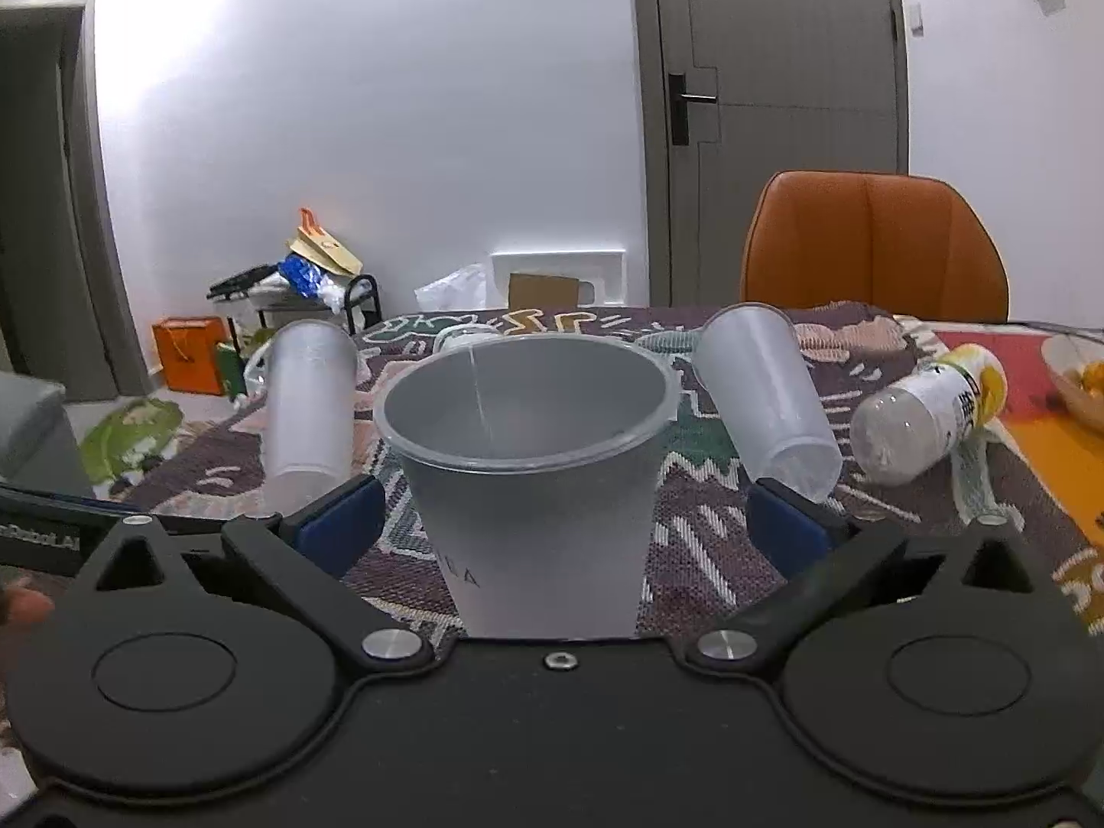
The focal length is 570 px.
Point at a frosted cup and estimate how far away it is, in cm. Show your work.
Location: (525, 534)
Edge pixels: (409, 483), (655, 488)
Apparent size = sqrt((655 - 409)**2 + (488 - 483)**2) = 246 px
Actual size ~ 6.3 cm
Depth = focal length * actual size / apparent size = 570 * 6.3 / 246 = 14.6 cm
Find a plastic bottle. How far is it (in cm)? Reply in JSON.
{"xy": [907, 426], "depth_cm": 29.7}
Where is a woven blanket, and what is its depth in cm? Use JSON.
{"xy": [703, 565], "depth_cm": 27.7}
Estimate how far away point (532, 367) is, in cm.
18.2
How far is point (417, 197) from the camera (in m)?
1.875
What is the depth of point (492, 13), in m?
1.604
